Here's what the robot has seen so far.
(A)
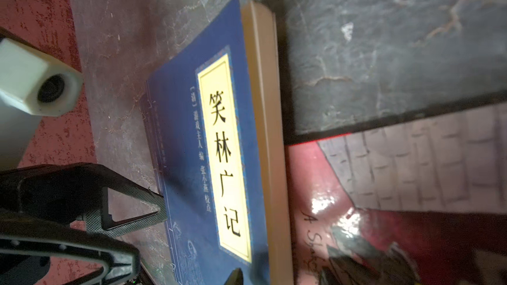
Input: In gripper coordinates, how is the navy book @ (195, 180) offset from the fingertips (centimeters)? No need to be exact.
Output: 5 cm to the left / 2 cm up / 5 cm forward
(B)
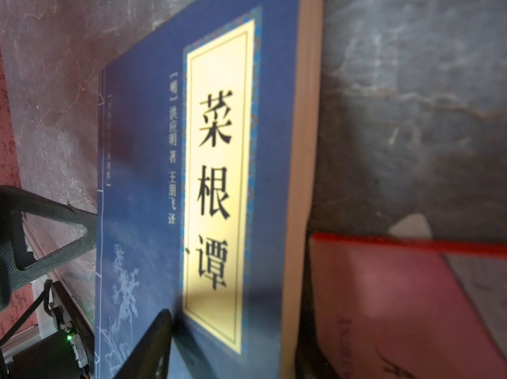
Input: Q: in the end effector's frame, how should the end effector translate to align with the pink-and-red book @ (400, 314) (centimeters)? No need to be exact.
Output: 5 cm to the right / 3 cm up
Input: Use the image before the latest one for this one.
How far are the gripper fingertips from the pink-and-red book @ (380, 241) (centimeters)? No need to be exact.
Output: approx. 5 cm
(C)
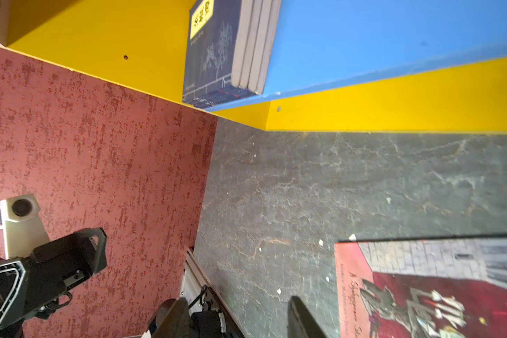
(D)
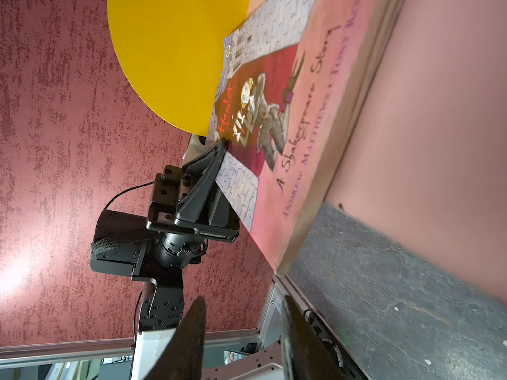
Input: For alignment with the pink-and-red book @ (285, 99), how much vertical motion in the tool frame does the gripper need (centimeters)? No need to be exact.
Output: 8 cm up
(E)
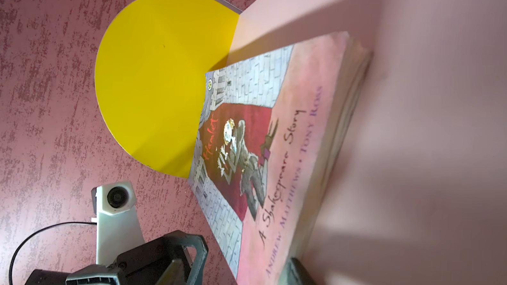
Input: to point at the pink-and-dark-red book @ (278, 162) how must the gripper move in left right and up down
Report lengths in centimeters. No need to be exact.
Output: 3 cm to the right / 3 cm up
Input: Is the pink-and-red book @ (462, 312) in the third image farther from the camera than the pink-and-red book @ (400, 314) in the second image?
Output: yes
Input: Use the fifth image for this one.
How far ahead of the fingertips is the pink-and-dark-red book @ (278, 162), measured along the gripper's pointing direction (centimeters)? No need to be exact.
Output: approx. 4 cm
